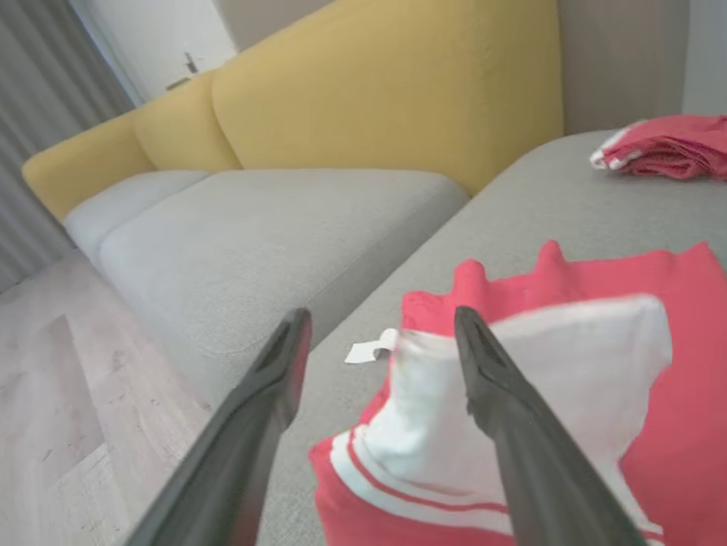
<question>What depth does the camera see pixel 61,205 at, in cm?</question>
<answer>About 215 centimeters from the camera.</answer>
<question>When you look at this photo, can you tell me which of the two, pixel 55,365 or pixel 36,125, is positioned farther away from the camera that took it?</question>
<answer>I think pixel 36,125.</answer>
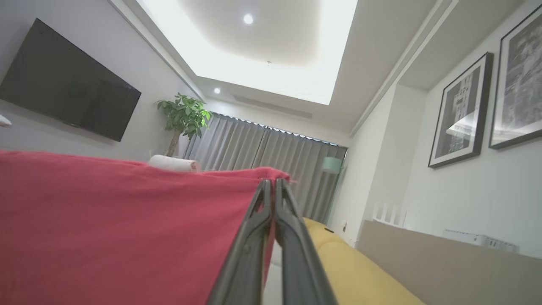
<question>What depth does the camera see the potted plant at pixel 182,118 at, in cm?</question>
<answer>About 320 centimeters from the camera.</answer>
<question>When you look at this photo, can you tell me which of the two, the wall television at pixel 63,85 or the yellow sofa at pixel 351,271, is positioned farther away from the camera that took it?</question>
<answer>I think the wall television.</answer>
